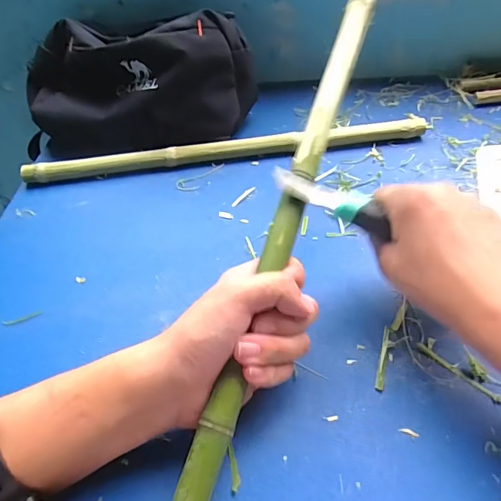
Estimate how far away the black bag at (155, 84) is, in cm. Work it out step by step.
Endpoints: (26, 91), (254, 74)
Real span ~ 27.8 cm
Apparent span = sqrt((254 - 26)**2 + (91 - 74)**2) = 229 px
Focal length ~ 440 px
Distance = focal length * real span / apparent span = 440 * 27.8 / 229 = 53.4 cm
